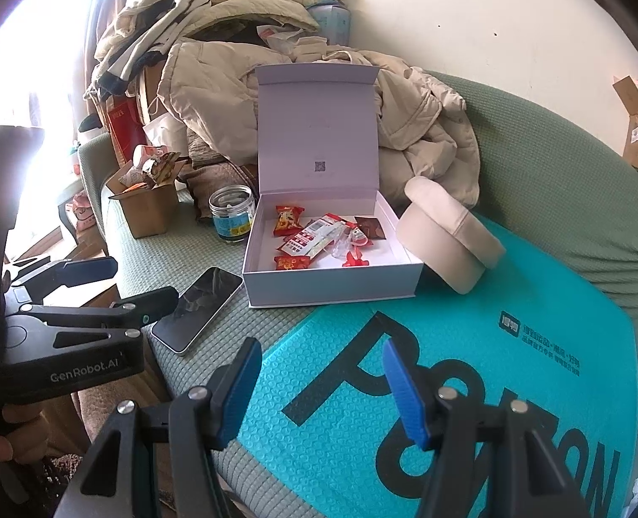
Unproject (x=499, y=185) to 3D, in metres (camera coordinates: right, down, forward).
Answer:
(0.429, -0.182, 0.495)

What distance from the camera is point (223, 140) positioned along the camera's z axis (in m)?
0.410

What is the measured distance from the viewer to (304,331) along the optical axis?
0.964 feet

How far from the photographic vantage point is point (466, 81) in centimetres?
43.4

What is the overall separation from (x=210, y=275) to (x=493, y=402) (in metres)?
0.412

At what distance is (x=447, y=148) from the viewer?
0.465 metres

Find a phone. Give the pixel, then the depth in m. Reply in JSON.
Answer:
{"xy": [198, 309], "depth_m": 0.311}

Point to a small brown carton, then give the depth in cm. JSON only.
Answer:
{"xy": [149, 212], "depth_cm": 42.2}

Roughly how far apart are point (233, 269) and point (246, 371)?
0.309 m

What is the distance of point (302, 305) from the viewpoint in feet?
1.079

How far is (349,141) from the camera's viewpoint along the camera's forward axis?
44.3cm

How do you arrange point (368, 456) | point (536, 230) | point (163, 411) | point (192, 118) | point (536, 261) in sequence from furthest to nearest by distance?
point (536, 230)
point (536, 261)
point (192, 118)
point (368, 456)
point (163, 411)

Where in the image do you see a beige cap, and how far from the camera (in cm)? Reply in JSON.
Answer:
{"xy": [451, 239], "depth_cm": 30.7}

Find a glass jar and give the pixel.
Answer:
(232, 212)

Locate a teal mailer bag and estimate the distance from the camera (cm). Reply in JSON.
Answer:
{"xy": [472, 383], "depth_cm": 23.5}

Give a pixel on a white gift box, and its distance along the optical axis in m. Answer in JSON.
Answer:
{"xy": [333, 288], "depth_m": 0.312}

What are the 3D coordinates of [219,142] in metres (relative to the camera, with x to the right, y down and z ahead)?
(-0.178, -0.212, 0.411)

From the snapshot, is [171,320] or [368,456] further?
[171,320]

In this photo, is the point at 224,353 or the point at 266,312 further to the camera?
the point at 266,312

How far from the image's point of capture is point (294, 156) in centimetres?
44.3

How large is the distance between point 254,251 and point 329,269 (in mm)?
129

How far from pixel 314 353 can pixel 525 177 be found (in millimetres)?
584

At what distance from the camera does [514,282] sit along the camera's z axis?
1.181ft
